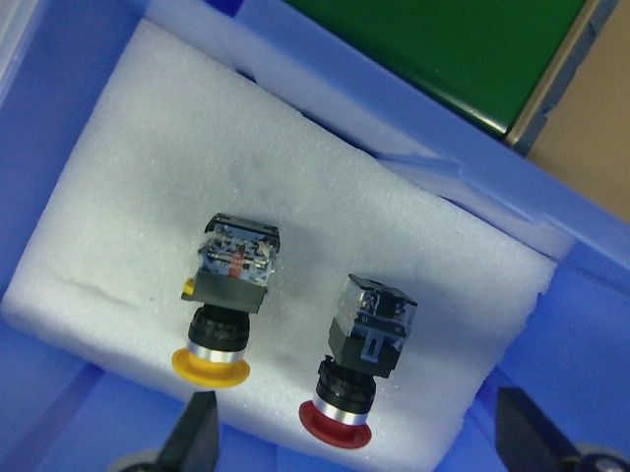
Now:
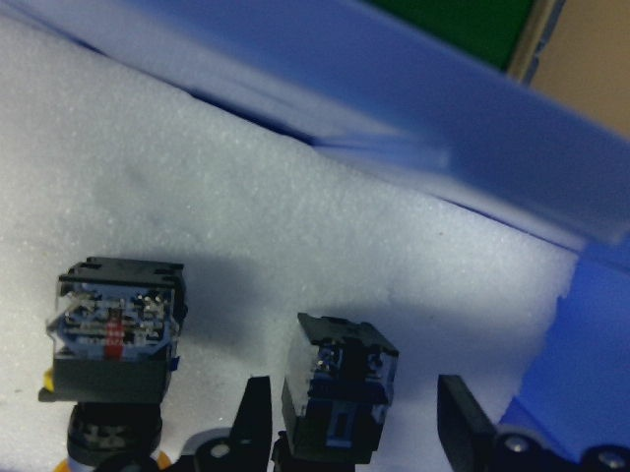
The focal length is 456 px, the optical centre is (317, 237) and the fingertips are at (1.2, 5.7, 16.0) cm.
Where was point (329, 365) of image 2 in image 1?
[369, 305]
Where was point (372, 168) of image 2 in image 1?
[415, 179]
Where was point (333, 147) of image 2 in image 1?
[392, 162]
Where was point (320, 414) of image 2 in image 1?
[359, 337]
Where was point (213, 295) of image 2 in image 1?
[292, 252]
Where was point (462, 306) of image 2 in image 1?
[466, 288]
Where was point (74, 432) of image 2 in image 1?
[197, 324]
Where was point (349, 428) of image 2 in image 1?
[378, 350]
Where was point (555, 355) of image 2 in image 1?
[533, 336]
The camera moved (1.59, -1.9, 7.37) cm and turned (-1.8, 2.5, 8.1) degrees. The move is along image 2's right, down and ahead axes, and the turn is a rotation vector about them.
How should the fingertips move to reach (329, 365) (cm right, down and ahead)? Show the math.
Same point in image 1: (369, 305)
Lens distortion: small
With the camera's turn undone = (369, 305) rotated by (1.8, -2.5, -8.1) degrees = (357, 284)
Parallax in y = 284 - 365 = -81 px
Pixels from centre = 284 - 237 = 47 px
Depth = (focal length * move down - pixels from centre * move ahead) / parallax = (456 * (-1.9) - 47 * 7.37) / (-81) = (-866.4 - 346.39) / (-81) = -1212.79 / (-81) = 15.0 cm
Right of the camera = (x - centre x) * depth / focal length = (329 - 317) * 15.0 / 456 = 0.4 cm
Down from the camera = (y - centre y) * depth / focal length = (365 - 237) * 15.0 / 456 = 4.2 cm
From the fingertips = (right, down, depth) - fingertips = (0.4, 4.2, 15.0) - (1.2, 5.7, 16.0) = (-0.8, -1.5, -1.0) cm
Between the fingers? maybe
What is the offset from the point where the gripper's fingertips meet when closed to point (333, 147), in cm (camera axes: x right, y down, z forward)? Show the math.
Same point in image 1: (392, 162)
Lens distortion: small
With the camera's turn undone = (392, 162) rotated by (1.8, -2.5, -8.1) degrees = (360, 139)
Parallax in x = 360 - 333 = 27 px
Pixels from centre = 360 - 317 = 43 px
Depth = (focal length * move right - pixels from centre * move ahead) / parallax = (456 * 1.59 - 43 * 7.37) / 27 = (725.04 - 316.91) / 27 = 408.13 / 27 = 15.1 cm
Right of the camera = (x - centre x) * depth / focal length = (333 - 317) * 15.1 / 456 = 0.5 cm
Down from the camera = (y - centre y) * depth / focal length = (147 - 237) * 15.1 / 456 = -3.0 cm
From the fingertips = (right, down, depth) - fingertips = (0.5, -3.0, 15.1) - (1.2, 5.7, 16.0) = (-0.7, -8.7, -0.9) cm
Between the fingers? no
